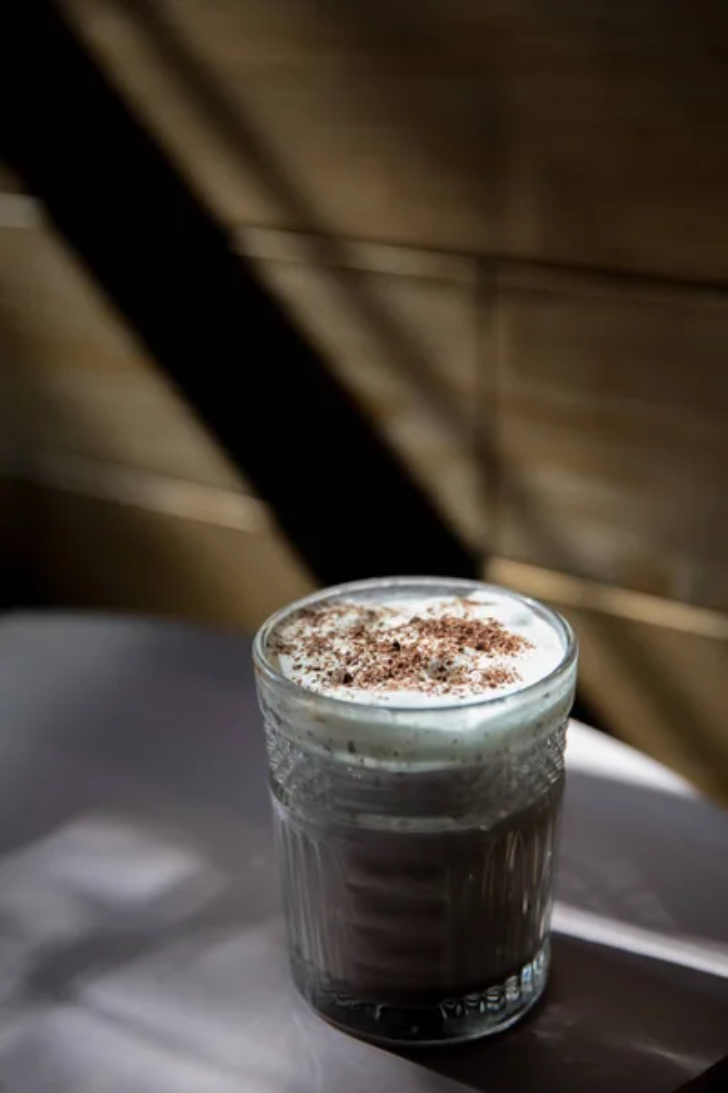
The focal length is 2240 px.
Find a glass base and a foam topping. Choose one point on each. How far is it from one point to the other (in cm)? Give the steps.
Glass base: at (432, 1013), depth ≈ 55.2 cm
Foam topping: at (415, 649), depth ≈ 56.5 cm
Offset across the image ≈ 8.9 cm
Depth offset = 56.5 − 55.2 = 1.3 cm
Distance = √(offset across the image² + depth offset²) = √(8.9² + 1.3²) = 9.0 cm
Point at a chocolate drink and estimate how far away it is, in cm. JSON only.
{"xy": [417, 802], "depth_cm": 53.7}
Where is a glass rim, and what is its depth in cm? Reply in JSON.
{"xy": [406, 707], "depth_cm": 52.7}
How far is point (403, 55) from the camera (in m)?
0.780
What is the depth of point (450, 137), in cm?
77.9
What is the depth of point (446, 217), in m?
0.794
